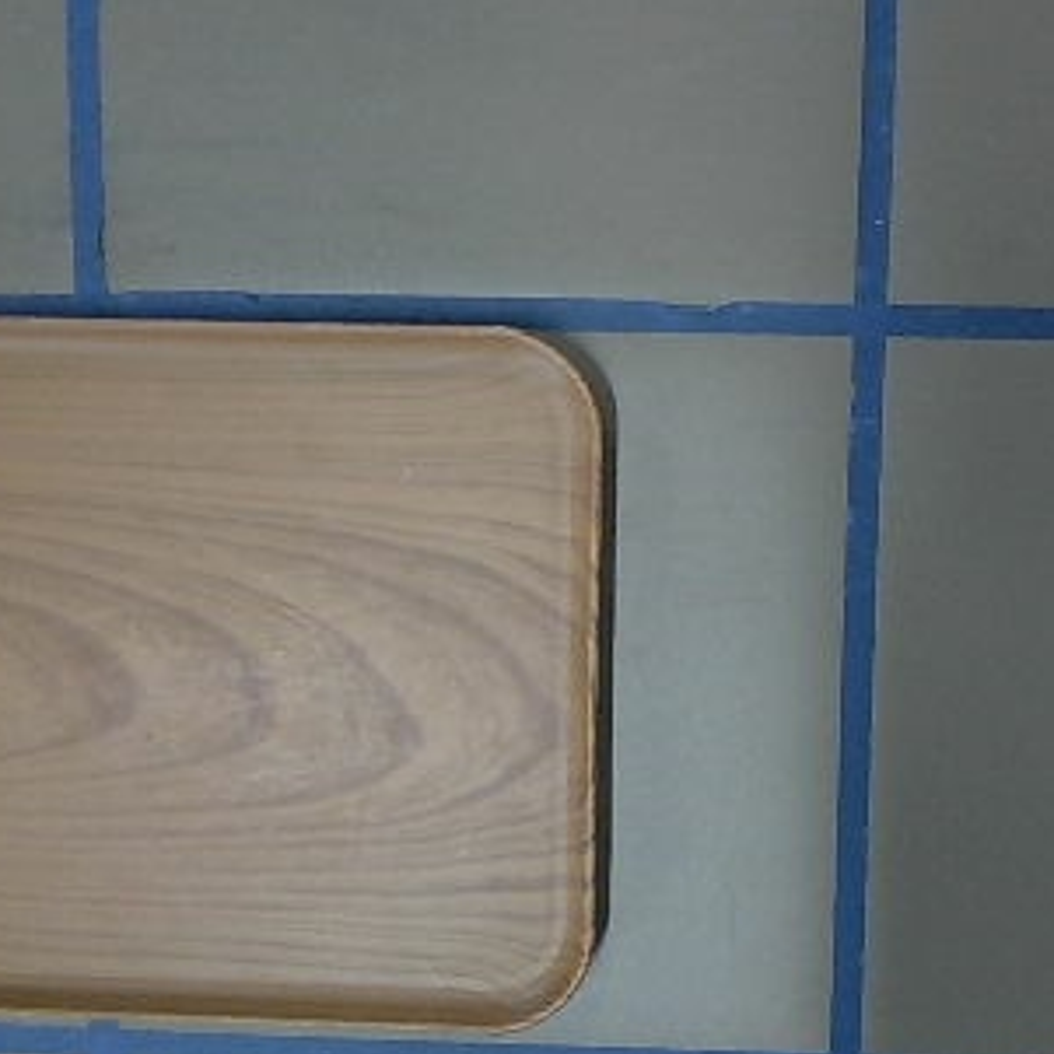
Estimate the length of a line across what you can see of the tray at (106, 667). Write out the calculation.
True size ≈ 22.4 cm
Edges: (101, 1008), (117, 322)
Apparent size = √((117 - 101)² + (1008 - 322)²) = 686 px
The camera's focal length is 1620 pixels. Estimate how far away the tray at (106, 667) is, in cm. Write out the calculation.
Depth = focal length × true size / apparent size = 1620 × 22.4 / 686 = 52.9 cm
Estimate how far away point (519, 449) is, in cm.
50.4
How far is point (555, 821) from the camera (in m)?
0.517
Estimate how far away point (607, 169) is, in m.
0.497
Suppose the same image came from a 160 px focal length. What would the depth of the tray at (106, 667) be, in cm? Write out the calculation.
Depth = focal length × true size / apparent size = 160 × 22.4 / 686 = 5.2 cm
